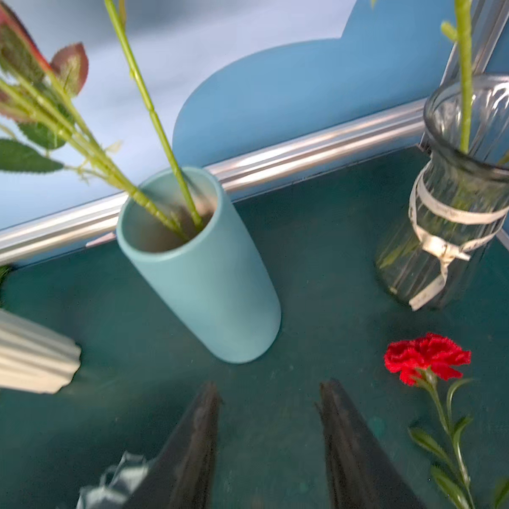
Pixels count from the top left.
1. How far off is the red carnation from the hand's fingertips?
236 mm.
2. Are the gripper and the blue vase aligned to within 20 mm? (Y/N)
N.
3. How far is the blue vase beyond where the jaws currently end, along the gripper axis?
103 mm.
